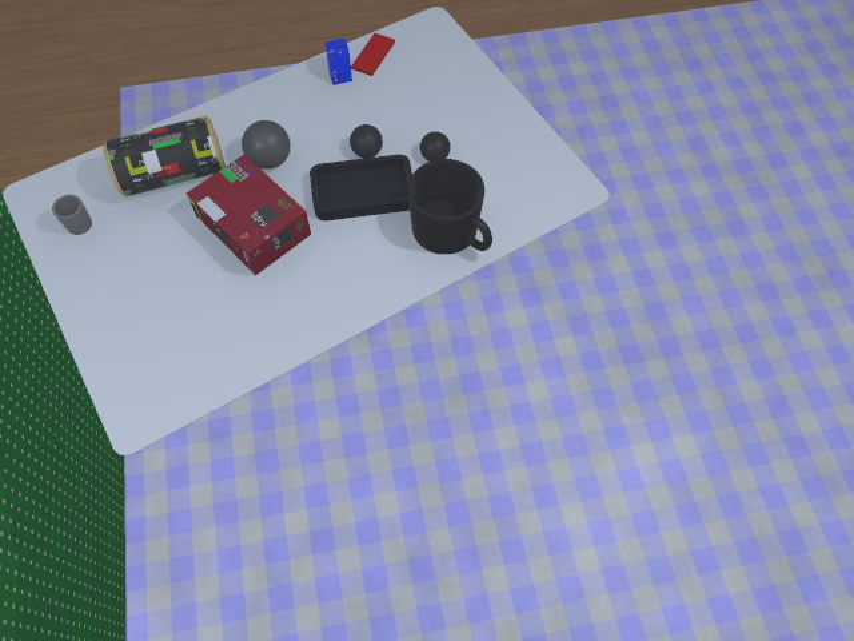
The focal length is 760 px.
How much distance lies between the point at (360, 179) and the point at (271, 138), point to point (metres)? 0.113 m.
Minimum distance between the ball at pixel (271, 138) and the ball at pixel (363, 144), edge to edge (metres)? 0.070 m.
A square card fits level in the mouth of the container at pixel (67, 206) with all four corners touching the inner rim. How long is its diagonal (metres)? 0.027 m.
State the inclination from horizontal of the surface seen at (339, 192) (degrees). 0°.
